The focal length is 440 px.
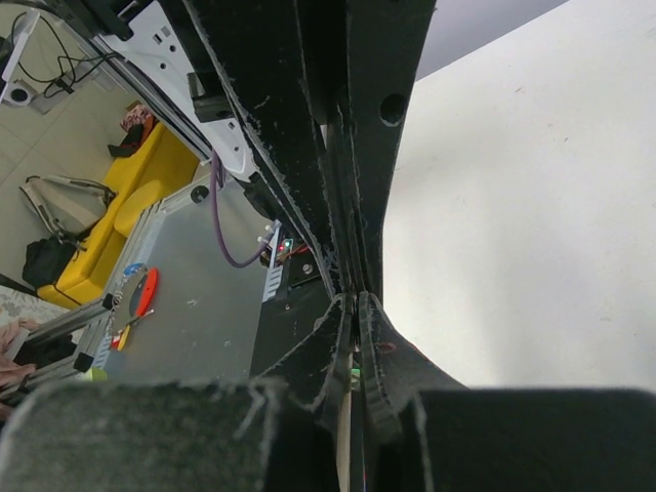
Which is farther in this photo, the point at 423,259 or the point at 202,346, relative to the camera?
the point at 202,346

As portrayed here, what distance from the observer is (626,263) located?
0.355m

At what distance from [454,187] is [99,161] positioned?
3.134 metres

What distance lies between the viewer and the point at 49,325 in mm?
930

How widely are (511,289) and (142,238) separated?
2.689ft

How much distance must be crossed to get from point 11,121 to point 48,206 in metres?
0.564

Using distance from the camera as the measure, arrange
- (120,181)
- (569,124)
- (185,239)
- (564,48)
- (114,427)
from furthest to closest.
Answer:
1. (120,181)
2. (185,239)
3. (564,48)
4. (569,124)
5. (114,427)

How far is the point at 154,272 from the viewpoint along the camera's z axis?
0.838m

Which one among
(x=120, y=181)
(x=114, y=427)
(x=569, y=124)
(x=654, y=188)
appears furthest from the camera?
(x=120, y=181)

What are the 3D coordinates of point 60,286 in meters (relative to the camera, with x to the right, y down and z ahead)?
(-1.352, 0.207, 2.337)

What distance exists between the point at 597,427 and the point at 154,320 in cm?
78.5

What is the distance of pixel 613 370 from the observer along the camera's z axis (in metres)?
0.314

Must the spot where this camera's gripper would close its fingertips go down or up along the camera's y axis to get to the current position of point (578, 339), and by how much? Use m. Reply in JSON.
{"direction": "down", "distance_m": 0.057}

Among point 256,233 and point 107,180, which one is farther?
point 107,180

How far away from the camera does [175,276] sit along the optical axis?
79.9 centimetres

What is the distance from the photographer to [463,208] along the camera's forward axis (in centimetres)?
50.3

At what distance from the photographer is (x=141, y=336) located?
73.7 cm

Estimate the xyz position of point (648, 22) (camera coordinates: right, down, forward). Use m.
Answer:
(0.394, -0.275, 0.513)

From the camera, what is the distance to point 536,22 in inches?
25.47

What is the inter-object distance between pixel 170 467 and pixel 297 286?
55.4 cm

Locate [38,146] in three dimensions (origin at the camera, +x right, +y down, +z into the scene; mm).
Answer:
(-1732, -599, 2774)

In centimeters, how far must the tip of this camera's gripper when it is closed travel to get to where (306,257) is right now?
45.5

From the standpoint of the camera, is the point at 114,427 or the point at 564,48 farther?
the point at 564,48

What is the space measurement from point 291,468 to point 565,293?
1.287 feet

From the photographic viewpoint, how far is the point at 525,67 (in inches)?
23.44

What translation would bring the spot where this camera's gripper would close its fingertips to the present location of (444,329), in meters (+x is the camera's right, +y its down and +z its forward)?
(0.104, 0.062, 0.273)

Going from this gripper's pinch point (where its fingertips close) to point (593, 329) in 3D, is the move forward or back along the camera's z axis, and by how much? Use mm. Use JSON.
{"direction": "forward", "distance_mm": 191}
